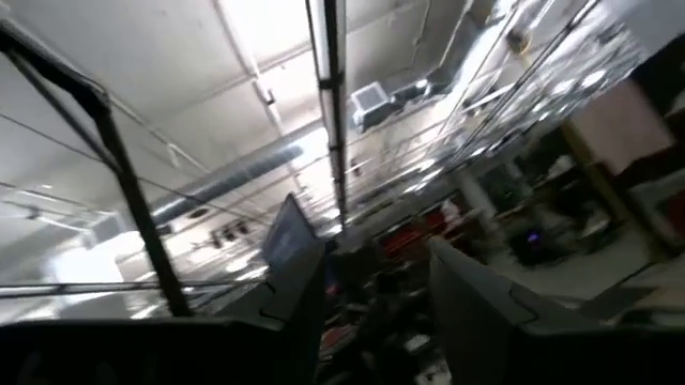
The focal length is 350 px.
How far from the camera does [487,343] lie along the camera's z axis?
73 mm

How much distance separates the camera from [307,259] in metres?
0.088

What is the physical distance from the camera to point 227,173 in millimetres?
2796

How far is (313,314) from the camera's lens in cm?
8.3

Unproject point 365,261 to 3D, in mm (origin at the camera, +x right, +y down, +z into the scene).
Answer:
(42, 138, 693)

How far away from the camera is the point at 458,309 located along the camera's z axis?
0.279ft

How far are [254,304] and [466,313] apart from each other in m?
0.049

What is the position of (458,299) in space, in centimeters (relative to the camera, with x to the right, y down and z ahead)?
(2.8, 2.6, 8.5)

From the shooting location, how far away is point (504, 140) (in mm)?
4376

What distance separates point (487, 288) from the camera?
74 mm

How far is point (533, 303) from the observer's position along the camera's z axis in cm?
6.5

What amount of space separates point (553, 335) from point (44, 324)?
67 millimetres

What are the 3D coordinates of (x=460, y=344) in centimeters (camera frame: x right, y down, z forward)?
(2.9, 3.8, 8.6)

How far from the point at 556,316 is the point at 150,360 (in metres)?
0.063

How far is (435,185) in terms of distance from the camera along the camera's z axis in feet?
14.500

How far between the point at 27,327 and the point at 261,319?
31 millimetres
